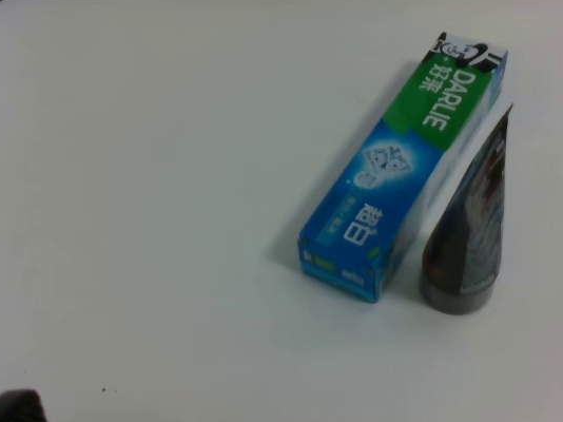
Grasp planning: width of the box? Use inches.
2.5 inches.

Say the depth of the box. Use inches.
16.1 inches.

